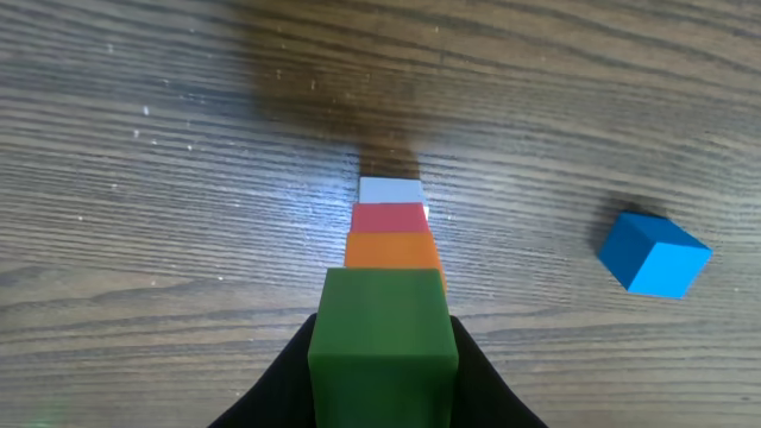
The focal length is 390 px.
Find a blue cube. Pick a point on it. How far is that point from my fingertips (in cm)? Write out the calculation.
Where the fingertips would meet: pixel (382, 333), depth ≈ 9.8 cm
Blue cube: pixel (653, 252), depth ≈ 15.6 cm
Forward = object depth − fingertip depth = 15.6 − 9.8 = 5.8 cm
Right of the fingertips ≈ 11.0 cm
Down from the fingertips ≈ -1.5 cm
Distance = √(forward² + right² + down²) = √(5.8² + 11.0² + (-1.5)²) = 12.5 cm
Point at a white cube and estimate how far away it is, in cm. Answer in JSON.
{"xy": [390, 189], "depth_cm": 15.6}
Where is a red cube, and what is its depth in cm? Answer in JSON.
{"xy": [389, 219], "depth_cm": 12.5}
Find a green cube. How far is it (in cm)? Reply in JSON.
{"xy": [383, 345], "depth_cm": 7.0}
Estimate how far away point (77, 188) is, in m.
0.164
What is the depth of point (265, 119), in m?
0.153
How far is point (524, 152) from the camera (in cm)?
16.2
